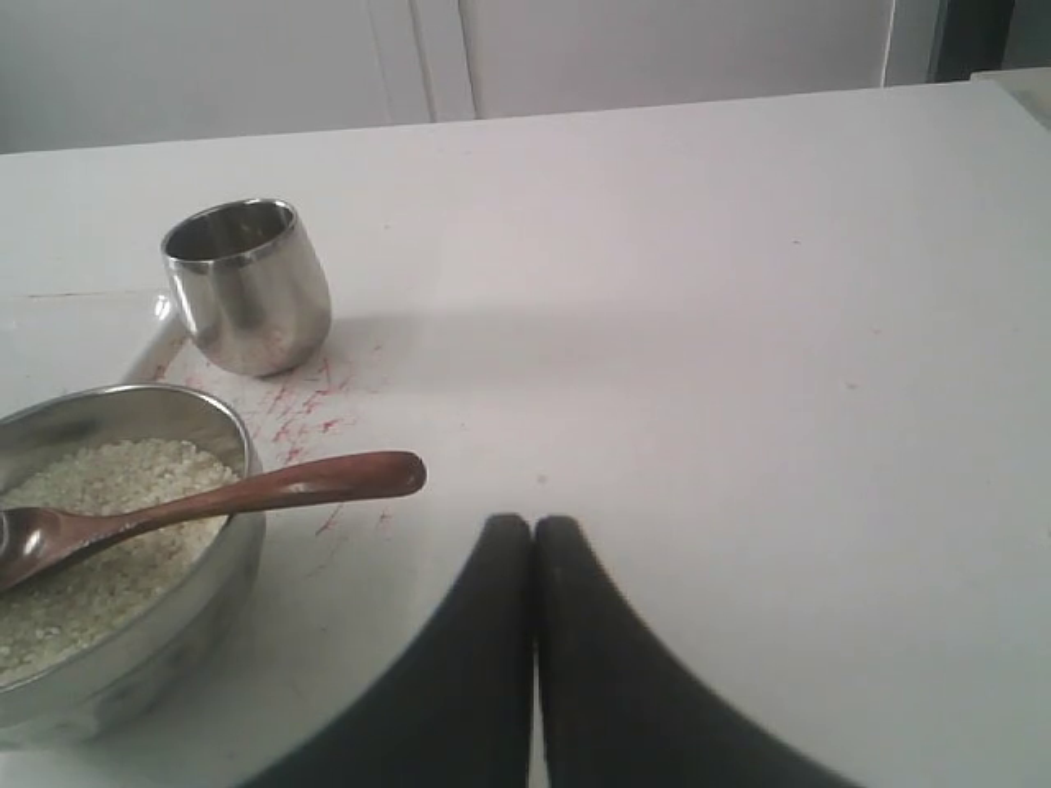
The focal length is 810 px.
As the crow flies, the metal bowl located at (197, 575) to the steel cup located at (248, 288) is 18.9 centimeters.
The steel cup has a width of 7.5 centimeters.
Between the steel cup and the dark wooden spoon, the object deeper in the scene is the steel cup.
